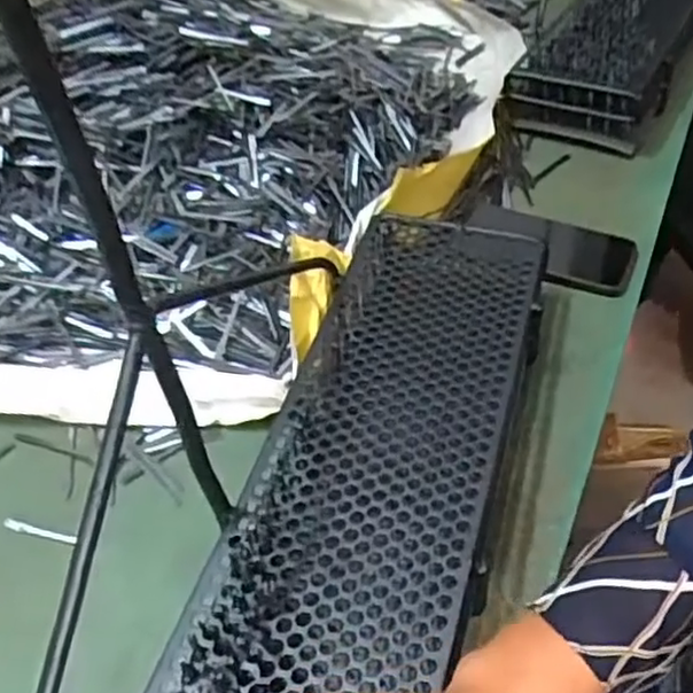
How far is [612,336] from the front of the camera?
0.61 m

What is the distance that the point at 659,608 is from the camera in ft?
1.02

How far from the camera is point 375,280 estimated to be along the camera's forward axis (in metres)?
0.58

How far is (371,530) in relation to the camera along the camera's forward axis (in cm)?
42.8

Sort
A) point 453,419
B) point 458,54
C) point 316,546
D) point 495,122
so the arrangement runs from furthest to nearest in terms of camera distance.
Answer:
point 458,54
point 495,122
point 453,419
point 316,546

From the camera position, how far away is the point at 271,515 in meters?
0.44

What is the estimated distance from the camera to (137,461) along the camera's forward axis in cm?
57.0

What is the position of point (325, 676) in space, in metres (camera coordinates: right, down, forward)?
(-0.010, 0.163, 0.371)

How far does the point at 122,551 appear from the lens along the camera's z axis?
1.701ft

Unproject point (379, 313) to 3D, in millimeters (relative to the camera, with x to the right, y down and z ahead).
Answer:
(26, -23, 558)

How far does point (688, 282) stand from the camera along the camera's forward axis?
4.077 feet

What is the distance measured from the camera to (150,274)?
676 millimetres

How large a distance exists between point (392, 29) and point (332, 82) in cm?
26.6

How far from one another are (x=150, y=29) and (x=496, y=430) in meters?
0.59

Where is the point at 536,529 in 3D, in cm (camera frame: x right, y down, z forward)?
(12.7, 12.3, 48.8)

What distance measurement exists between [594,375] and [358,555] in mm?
267

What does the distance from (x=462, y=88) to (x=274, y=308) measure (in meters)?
0.45

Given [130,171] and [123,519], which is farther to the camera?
[130,171]

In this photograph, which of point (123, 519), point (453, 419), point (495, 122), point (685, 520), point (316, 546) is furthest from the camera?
point (495, 122)

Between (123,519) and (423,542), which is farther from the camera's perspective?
(123,519)

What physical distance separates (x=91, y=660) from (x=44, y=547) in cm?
9.2

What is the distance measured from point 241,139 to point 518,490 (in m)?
0.46

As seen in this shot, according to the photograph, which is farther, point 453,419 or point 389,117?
point 389,117
